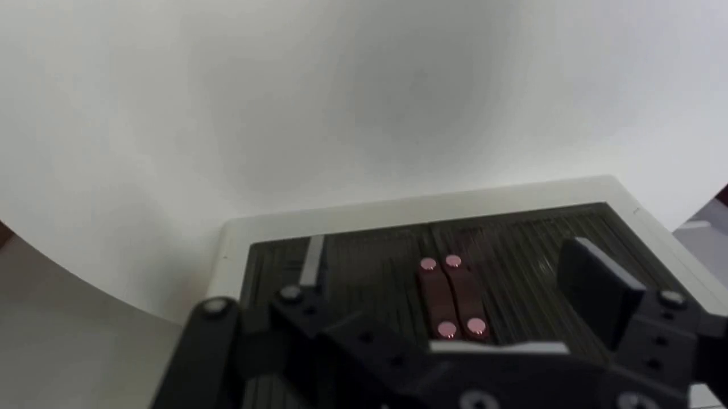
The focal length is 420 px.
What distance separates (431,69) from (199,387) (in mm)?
376

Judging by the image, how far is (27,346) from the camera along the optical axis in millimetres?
816

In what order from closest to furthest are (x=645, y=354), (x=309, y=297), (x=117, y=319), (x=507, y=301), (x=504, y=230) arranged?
(x=645, y=354) → (x=309, y=297) → (x=507, y=301) → (x=504, y=230) → (x=117, y=319)

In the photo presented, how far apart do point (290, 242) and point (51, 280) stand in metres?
0.817

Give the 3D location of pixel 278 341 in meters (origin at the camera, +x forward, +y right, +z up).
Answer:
(0.112, -0.024, -0.036)

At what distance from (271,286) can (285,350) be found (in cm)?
31.8

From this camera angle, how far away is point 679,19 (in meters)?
0.389

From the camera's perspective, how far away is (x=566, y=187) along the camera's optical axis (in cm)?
49.3

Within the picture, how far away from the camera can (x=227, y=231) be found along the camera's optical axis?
498 mm

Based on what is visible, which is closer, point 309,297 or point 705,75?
point 309,297

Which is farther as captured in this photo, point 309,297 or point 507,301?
point 507,301

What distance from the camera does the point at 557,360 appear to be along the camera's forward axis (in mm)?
94

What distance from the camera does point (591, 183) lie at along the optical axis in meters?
0.492

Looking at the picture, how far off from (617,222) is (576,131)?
107 mm

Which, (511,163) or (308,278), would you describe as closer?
(308,278)

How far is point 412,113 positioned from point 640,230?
0.262 m

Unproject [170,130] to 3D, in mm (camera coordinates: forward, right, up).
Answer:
(433, -203, 78)

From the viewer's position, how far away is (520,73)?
0.412m

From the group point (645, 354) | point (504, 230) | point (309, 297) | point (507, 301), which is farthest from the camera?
point (504, 230)

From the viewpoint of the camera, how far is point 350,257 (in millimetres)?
448

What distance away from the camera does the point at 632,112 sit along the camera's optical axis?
0.445 metres

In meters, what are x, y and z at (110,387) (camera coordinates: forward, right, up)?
(0.729, -0.446, -0.316)

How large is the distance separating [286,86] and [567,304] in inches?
13.04
